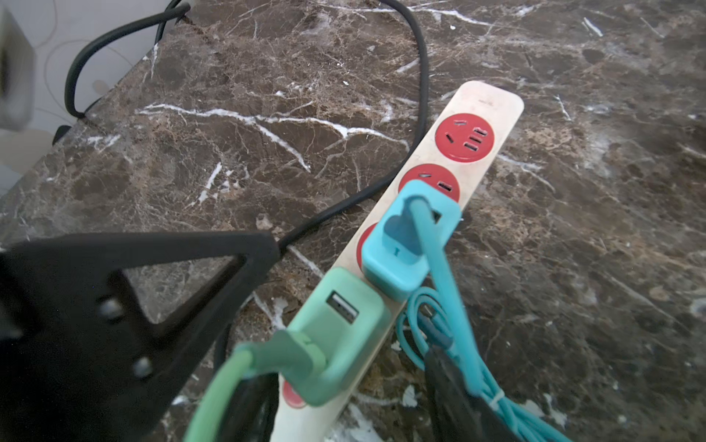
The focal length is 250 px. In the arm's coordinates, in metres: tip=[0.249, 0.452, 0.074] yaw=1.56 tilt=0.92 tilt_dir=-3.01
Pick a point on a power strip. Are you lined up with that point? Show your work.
Power strip: pixel (462, 146)
Going straight down, the gripper lands at: (370, 355)
Gap right in the picture ≈ 0.066 m
Gap up in the picture ≈ 0.115 m
Picture right, in the arm's axes = (cos(yaw), sin(yaw)) = (cos(1.56), sin(1.56)) = (0.011, 1.000)
Picture up, in the arm's axes = (-sin(yaw), cos(yaw)) = (-1.000, 0.011)
Move = gap right × picture right + gap up × picture up = 0.066 × (0.011, 1.000) + 0.115 × (-1.000, 0.011) = (-0.114, 0.067) m
New position = tip + move = (0.249, 0.452) + (-0.114, 0.067) = (0.135, 0.519) m
Length of the move = √((-0.114)² + 0.067²) = 0.132 m
Lined up (within 0.02 m)? 0.132 ≥ 0.02, so no
